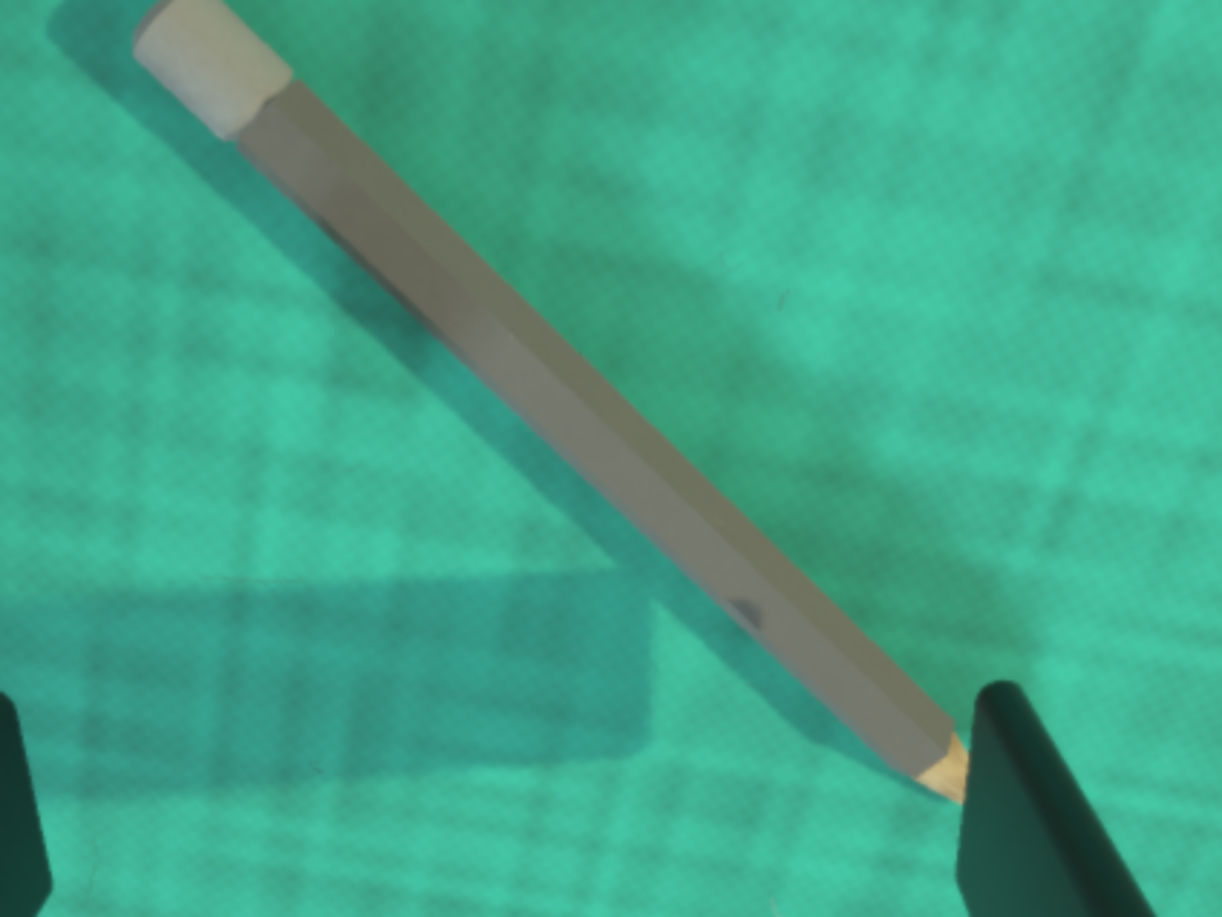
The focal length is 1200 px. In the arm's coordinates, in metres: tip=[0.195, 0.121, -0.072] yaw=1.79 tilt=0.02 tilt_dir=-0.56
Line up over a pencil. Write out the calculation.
Pencil: pixel (537, 373)
Going straight down, the gripper lands at: (524, 643)
Offset right in the image ≈ 0.003 m
Offset up in the image ≈ 0.033 m
Image right, in the arm's axes = (cos(yaw), sin(yaw)) = (cos(1.79), sin(1.79)) = (-0.217, 0.976)
Image up, in the arm's axes = (-sin(yaw), cos(yaw)) = (-0.976, -0.217)
Move = offset right × image right + offset up × image up = 0.003 × (-0.217, 0.976) + 0.033 × (-0.976, -0.217) = (-0.033, -0.004) m
Target = tip + move = (0.195, 0.121) + (-0.033, -0.004) = (0.162, 0.117) m
Distance to move = √((-0.033)² + (-0.004)²) = 0.033 m
Lined up before the move (within 0.02 m)? 0.033 ≥ 0.02, so no
